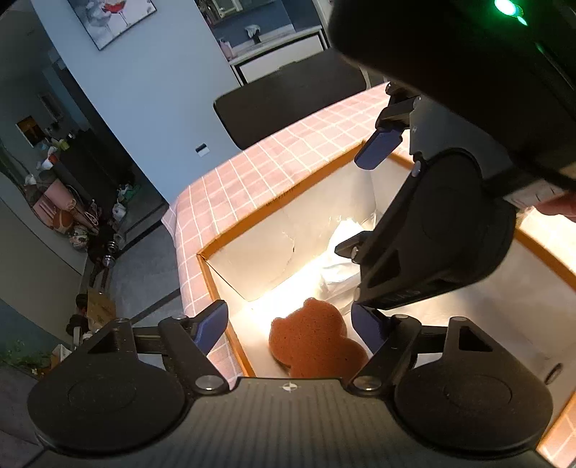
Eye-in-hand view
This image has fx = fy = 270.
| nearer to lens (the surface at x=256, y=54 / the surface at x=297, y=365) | the surface at x=297, y=365 |
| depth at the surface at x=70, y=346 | 1321mm |
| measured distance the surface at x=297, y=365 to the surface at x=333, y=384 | 182mm |
